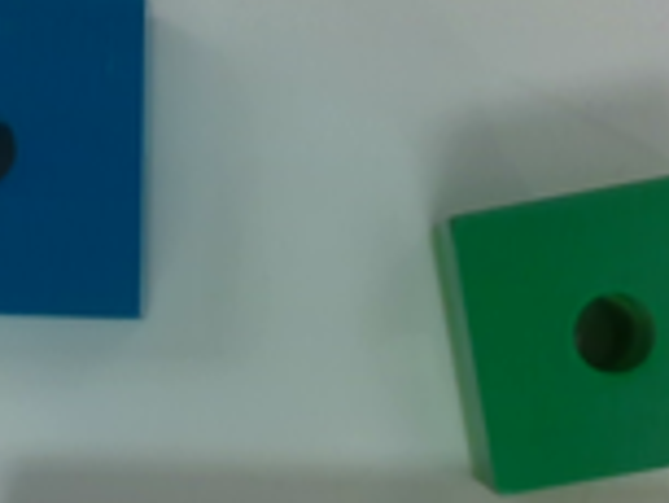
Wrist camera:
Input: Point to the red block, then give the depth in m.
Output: The camera can't see the red block from here.
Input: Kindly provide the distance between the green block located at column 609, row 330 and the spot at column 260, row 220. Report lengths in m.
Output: approx 0.082 m
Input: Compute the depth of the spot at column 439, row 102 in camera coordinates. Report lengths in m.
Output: 0.311 m, roughly.
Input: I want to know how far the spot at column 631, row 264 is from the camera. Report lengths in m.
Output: Roughly 0.283 m from the viewpoint.
